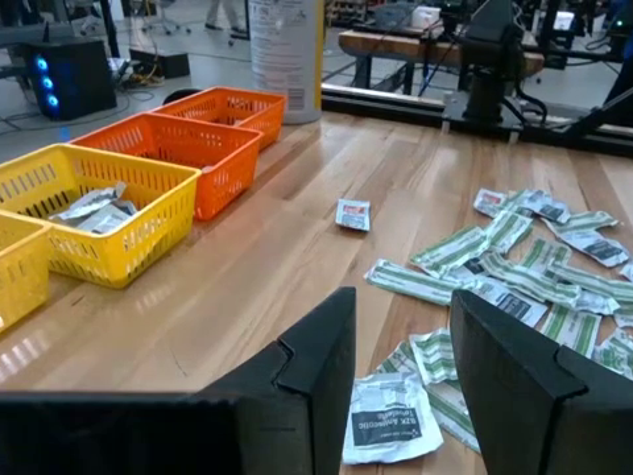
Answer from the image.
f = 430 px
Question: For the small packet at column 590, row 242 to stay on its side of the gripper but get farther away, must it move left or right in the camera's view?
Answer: Right

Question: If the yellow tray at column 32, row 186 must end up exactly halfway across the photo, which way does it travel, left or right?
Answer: Right

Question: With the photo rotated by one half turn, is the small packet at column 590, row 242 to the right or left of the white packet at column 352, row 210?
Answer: Left

